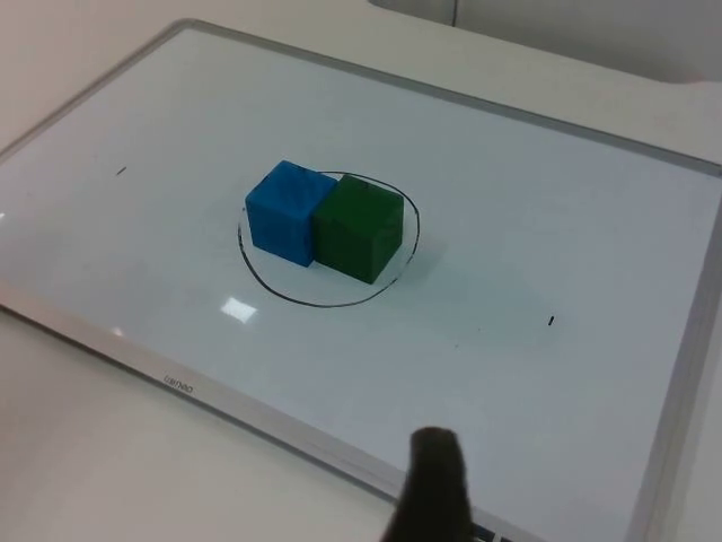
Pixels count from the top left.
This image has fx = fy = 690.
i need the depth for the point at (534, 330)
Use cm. 47.4 centimeters, roughly.
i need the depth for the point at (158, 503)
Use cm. 39.9 centimeters, roughly.
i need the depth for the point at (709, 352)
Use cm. 46.4 centimeters, roughly.
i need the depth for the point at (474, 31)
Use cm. 79.1 centimeters, roughly.
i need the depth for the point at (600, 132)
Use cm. 61.7 centimeters, roughly.
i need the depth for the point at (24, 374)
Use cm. 46.0 centimeters, roughly.
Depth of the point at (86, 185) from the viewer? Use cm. It's roughly 58.3 centimeters from the lens.
